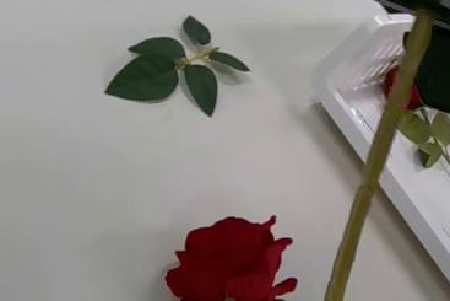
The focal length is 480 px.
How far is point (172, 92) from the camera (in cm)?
44.1
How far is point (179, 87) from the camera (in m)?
0.45
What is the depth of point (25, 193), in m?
0.31
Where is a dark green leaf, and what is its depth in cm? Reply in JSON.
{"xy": [202, 85], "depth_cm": 47.0}
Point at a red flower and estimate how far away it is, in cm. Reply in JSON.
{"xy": [245, 262], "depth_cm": 31.3}
